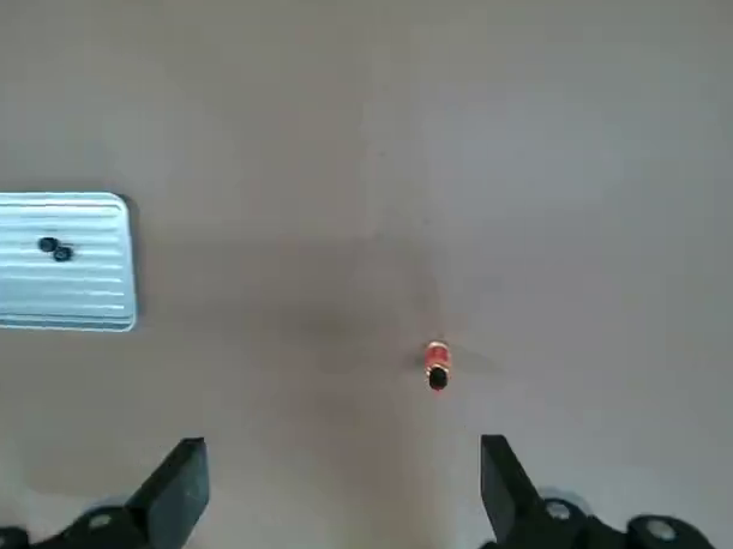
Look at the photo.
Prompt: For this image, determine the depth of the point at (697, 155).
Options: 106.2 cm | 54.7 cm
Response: 54.7 cm

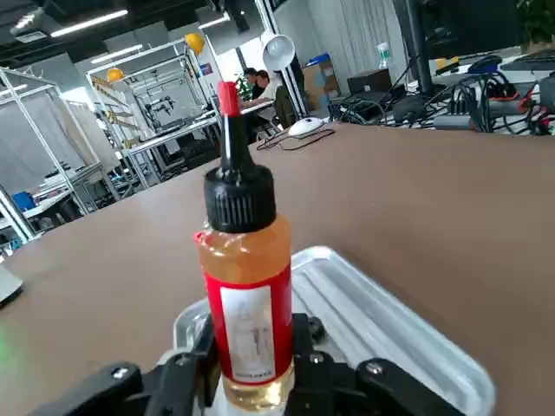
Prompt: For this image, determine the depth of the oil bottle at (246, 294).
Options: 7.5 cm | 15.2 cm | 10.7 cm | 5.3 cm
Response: 10.7 cm

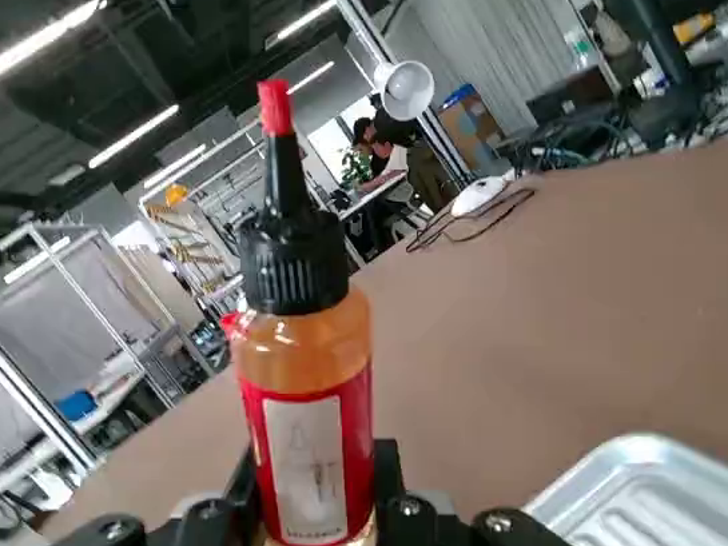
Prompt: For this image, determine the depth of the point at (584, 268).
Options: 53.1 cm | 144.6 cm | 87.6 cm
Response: 53.1 cm

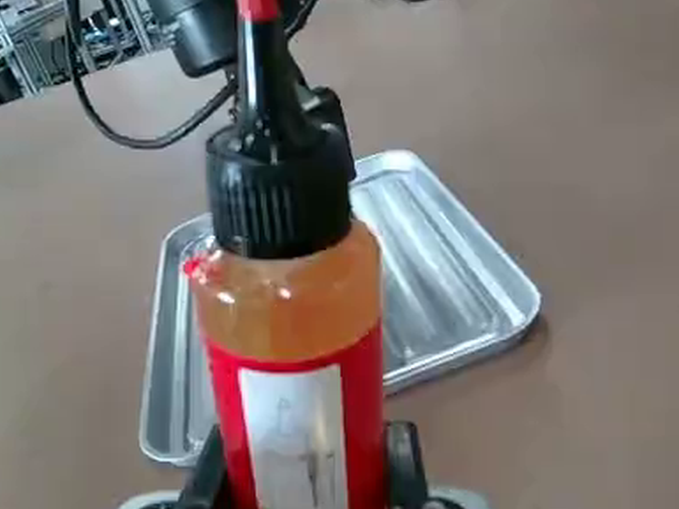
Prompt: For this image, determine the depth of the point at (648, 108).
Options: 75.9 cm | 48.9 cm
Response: 48.9 cm

